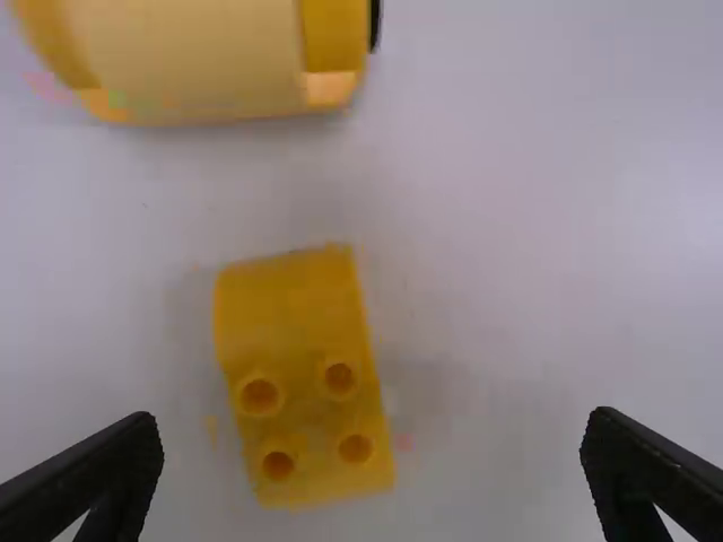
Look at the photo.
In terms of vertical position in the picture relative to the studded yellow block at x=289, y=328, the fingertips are further down.
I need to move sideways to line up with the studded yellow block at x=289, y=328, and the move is 1.7 centimeters to the left.
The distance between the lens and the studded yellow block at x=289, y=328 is 8.8 centimeters.
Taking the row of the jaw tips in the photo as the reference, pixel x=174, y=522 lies below it.
